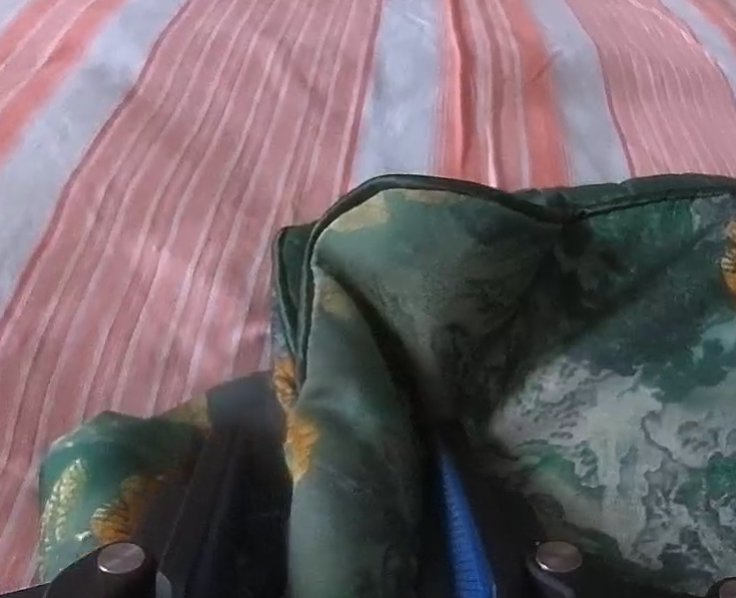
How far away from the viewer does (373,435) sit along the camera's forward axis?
107mm

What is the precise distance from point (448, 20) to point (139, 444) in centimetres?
25.8

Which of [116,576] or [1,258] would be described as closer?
[116,576]

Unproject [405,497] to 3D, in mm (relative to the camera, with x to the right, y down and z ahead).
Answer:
(6, 34, 101)

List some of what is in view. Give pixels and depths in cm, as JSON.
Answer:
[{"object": "striped bed", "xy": [159, 143], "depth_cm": 19.1}, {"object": "striped bedsheet", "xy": [39, 71], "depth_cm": 21.1}]

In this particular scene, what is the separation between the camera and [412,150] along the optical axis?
0.209 metres

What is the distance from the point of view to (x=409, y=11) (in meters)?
0.284

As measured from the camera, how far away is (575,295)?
14.5 cm

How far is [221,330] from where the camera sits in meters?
0.150

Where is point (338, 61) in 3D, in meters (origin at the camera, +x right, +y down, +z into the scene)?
(-0.011, -0.097, 0.240)

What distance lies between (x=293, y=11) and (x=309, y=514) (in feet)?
0.786

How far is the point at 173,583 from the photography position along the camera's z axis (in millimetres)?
70

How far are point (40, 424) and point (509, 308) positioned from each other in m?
0.111

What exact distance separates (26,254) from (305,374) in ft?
0.319

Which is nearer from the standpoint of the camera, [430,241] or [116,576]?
[116,576]

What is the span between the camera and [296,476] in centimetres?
10.1

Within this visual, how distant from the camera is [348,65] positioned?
0.783 feet
